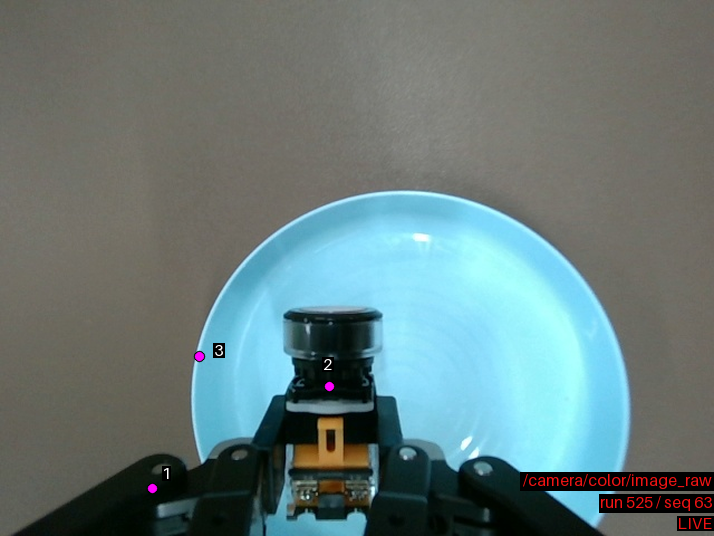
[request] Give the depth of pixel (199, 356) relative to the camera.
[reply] Maybe 190 millimeters.
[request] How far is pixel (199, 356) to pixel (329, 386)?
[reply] I get 78 millimeters.
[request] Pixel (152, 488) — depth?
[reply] I'd say 102 millimeters.
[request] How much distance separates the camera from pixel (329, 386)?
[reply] It's about 141 millimeters away.
